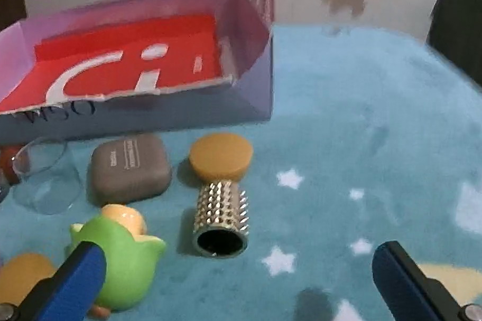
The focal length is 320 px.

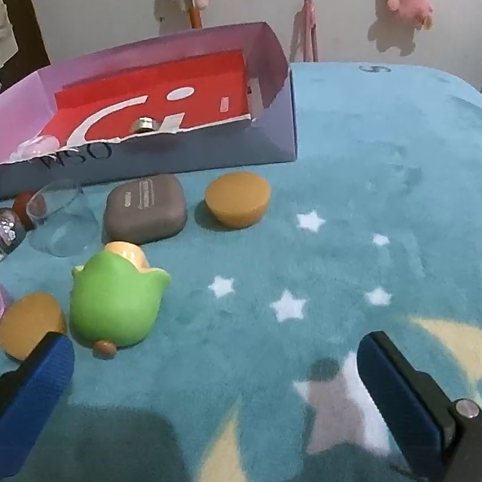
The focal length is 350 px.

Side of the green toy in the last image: left.
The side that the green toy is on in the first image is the left.
